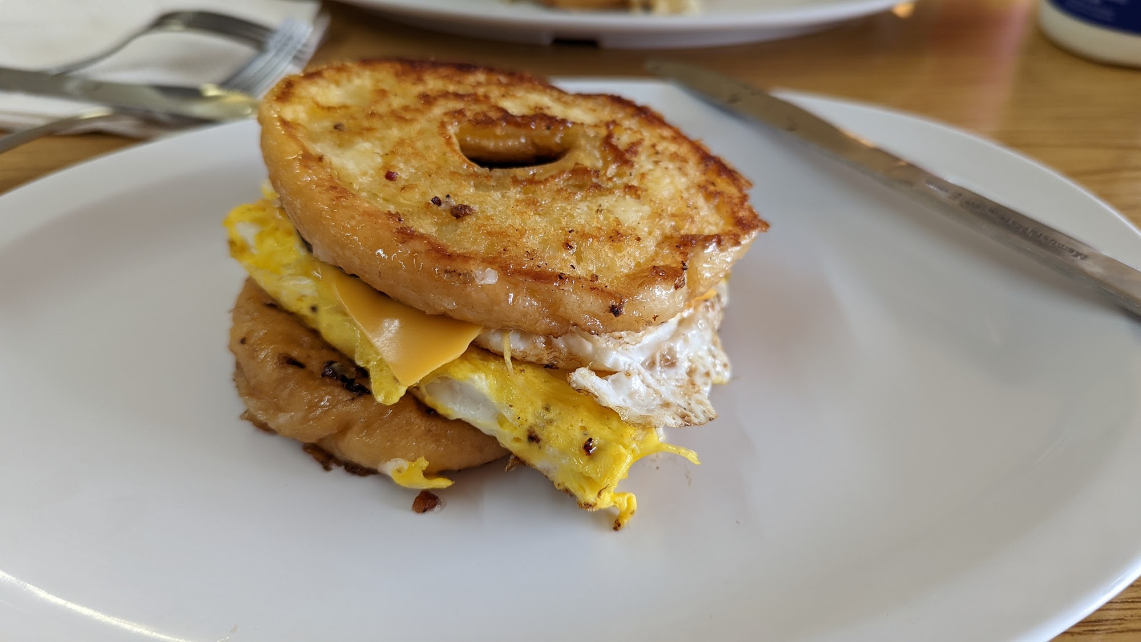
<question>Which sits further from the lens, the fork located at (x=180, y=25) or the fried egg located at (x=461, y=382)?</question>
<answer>From the camera's viewpoint, the farther of the fried egg located at (x=461, y=382) and the fork located at (x=180, y=25) is the fork.</answer>
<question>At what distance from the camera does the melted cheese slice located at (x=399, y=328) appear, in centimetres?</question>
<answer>The camera sees the melted cheese slice located at (x=399, y=328) at a depth of 20.1 cm.</answer>
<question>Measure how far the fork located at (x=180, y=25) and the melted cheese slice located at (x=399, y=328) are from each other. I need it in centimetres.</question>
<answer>Measured in 3D, the distance from the fork located at (x=180, y=25) to the melted cheese slice located at (x=399, y=328) is 20.4 cm.</answer>
